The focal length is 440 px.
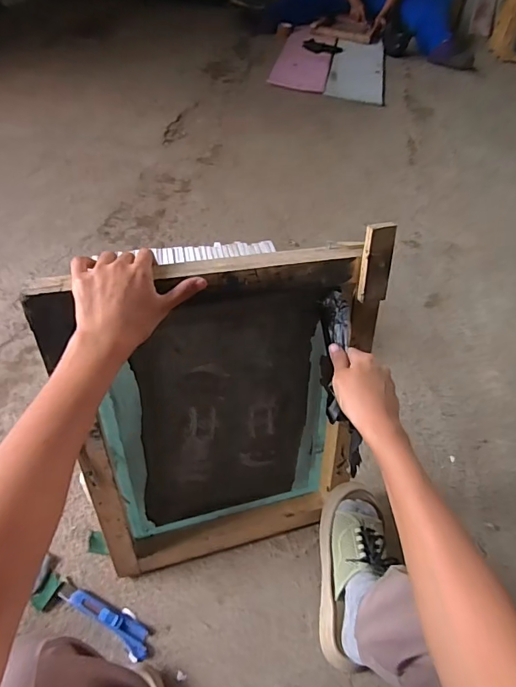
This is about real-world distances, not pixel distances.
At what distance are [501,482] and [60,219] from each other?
1246mm

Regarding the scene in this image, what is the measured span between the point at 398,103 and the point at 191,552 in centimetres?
202.2

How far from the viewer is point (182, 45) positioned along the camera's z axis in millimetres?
2212

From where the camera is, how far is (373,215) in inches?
52.70

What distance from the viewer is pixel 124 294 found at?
1.270ft

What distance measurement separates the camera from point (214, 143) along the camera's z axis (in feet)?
5.26

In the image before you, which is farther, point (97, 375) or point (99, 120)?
point (99, 120)

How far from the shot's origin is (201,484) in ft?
2.11

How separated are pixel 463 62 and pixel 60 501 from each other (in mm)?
2865

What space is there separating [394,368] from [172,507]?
1.769ft

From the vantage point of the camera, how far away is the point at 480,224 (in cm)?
141.8

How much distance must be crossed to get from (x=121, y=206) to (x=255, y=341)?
951mm

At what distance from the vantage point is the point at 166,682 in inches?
22.98

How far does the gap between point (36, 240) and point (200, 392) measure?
2.831 ft

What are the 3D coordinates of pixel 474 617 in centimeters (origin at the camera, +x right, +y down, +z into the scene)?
(14.4, 18.2, 28.9)

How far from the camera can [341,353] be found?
470 mm

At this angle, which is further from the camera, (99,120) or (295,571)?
(99,120)

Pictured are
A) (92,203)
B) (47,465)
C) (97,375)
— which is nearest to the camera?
(47,465)

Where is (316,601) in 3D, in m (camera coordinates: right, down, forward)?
(0.088, 0.393, 0.661)

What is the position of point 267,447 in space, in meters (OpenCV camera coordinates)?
(0.014, 0.157, 0.653)

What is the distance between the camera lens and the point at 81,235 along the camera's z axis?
119.1cm

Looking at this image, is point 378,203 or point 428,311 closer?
point 428,311

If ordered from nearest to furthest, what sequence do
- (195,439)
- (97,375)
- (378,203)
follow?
(97,375) < (195,439) < (378,203)
